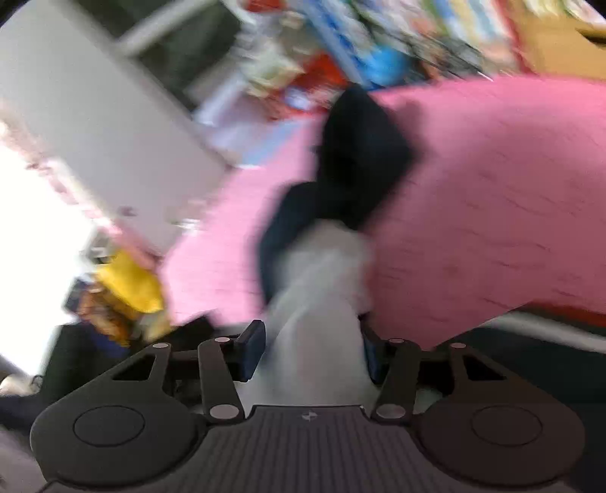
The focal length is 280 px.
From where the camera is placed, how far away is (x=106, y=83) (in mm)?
520

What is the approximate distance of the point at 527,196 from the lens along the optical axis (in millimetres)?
179

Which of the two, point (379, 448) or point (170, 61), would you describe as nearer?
point (379, 448)

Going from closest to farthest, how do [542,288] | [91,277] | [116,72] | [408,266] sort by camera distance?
[542,288] < [408,266] < [116,72] < [91,277]

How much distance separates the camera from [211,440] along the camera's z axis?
46 millimetres

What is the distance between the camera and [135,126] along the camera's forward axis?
609 mm

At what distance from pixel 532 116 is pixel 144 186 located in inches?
33.09

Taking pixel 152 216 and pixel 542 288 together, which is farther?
pixel 152 216

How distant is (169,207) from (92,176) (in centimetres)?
25.4

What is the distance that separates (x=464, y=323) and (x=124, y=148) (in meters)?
0.826

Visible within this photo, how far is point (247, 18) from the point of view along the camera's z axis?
65.7cm

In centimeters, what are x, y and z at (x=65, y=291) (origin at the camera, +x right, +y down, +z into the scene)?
(-123.9, 15.2, 105.5)

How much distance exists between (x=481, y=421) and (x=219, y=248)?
18.91 inches

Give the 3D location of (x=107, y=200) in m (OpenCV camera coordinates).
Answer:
(-0.553, -0.167, 0.630)

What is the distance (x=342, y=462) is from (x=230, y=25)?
1008mm

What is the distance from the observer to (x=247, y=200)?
1.757ft

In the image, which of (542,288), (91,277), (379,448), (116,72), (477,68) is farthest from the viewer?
(91,277)

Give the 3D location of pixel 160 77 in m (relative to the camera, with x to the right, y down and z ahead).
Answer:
(-0.418, -0.512, 0.599)

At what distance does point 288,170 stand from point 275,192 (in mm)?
59

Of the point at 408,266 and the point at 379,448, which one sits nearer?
the point at 379,448

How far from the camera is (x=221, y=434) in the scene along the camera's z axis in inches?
1.91

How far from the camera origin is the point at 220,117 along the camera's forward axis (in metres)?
0.709

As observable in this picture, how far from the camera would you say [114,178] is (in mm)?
624
